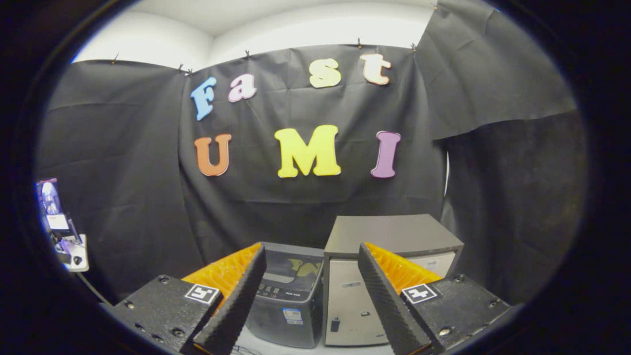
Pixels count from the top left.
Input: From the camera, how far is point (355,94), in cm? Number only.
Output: 98.6
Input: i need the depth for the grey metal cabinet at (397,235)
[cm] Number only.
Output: 48.1
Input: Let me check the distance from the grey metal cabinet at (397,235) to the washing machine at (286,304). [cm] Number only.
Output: 43.6
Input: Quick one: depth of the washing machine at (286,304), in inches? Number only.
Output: 18.2
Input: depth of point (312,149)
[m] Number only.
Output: 1.040
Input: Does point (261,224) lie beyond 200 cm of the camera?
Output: no
